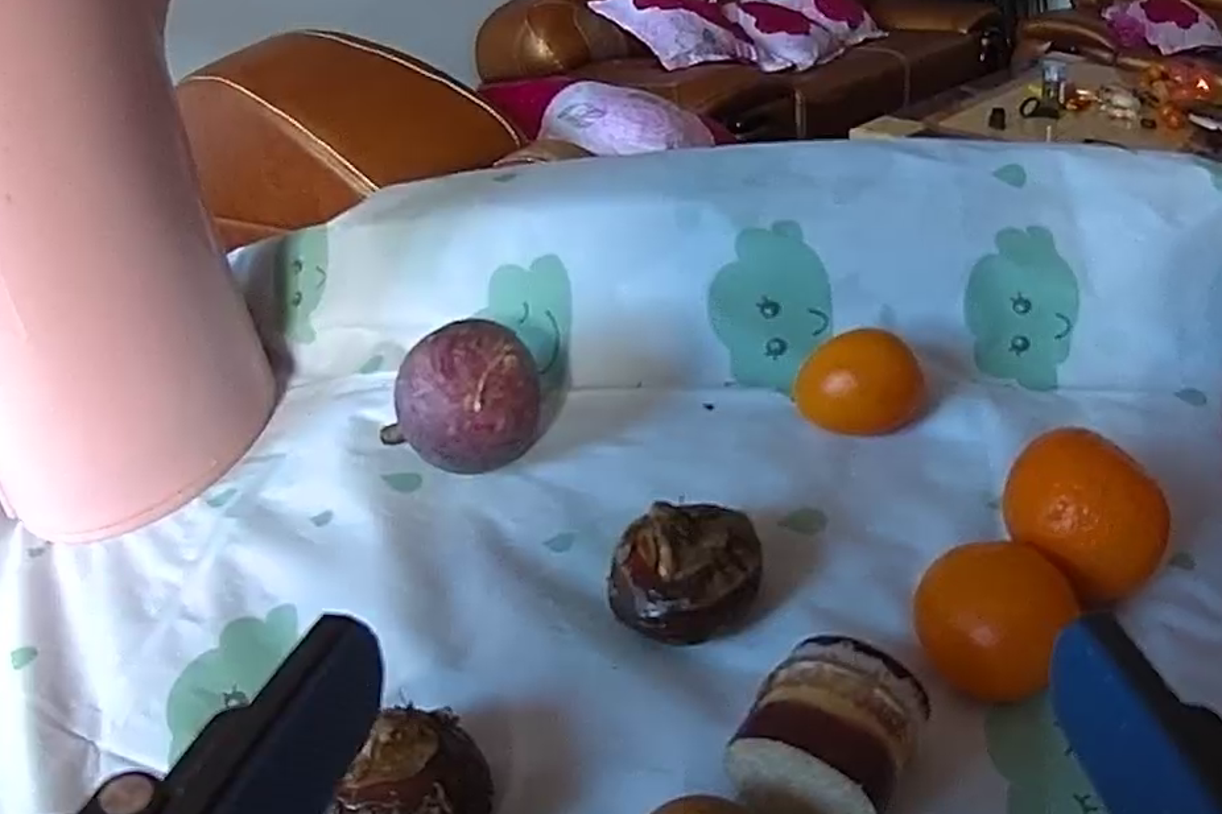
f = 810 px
<question>Rotate this picture by 180°. Which side is the purple passion fruit at (470,395) on relative to the pink kettle, right or left? Answer in JSON.</question>
<answer>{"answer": "left"}</answer>
<question>If the robot turned its wrist camera as little as possible so that the pink kettle just slipped out of view, would it turn right or left? Answer in JSON.</question>
<answer>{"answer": "right"}</answer>
